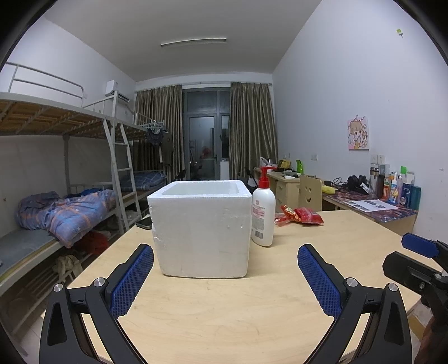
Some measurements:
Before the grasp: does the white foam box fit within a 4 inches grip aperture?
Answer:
no
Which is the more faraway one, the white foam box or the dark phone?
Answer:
The dark phone is more distant.
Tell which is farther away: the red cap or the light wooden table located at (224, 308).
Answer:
The farther one is the red cap.
